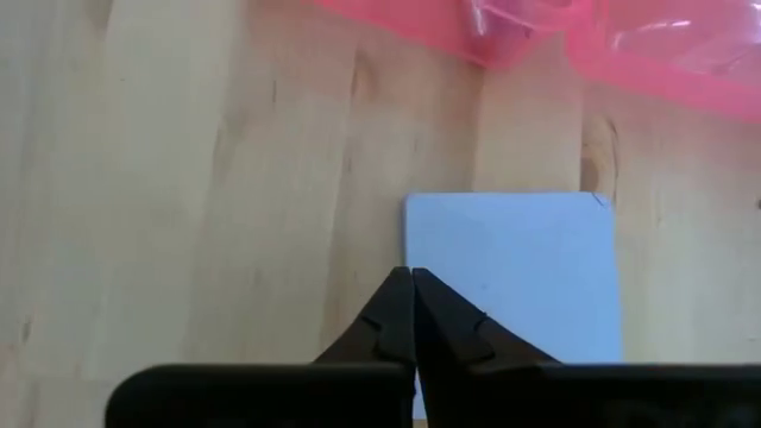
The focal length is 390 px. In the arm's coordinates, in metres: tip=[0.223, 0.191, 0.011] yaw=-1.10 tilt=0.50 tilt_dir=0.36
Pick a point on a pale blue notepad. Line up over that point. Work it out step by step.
Pale blue notepad: pixel (513, 296)
Spot straight below the gripper: (401, 279)
Offset right in the image ≈ 0.039 m
Offset up in the image ≈ -0.007 m
Image right, in the arm's axes = (cos(yaw), sin(yaw)) = (cos(-1.10), sin(-1.10)) = (0.454, -0.891)
Image up, in the arm's axes = (-sin(yaw), cos(yaw)) = (0.891, 0.454)
Move = offset right × image right + offset up × image up = 0.039 × (0.454, -0.891) + (-0.007) × (0.891, 0.454) = (0.011, -0.038) m
New position = tip + move = (0.223, 0.191) + (0.011, -0.038) = (0.234, 0.153) m
Length of the move = √(0.011² + (-0.038)²) = 0.040 m
Lined up already (within 0.02 m)? 0.040 ≥ 0.02, so no
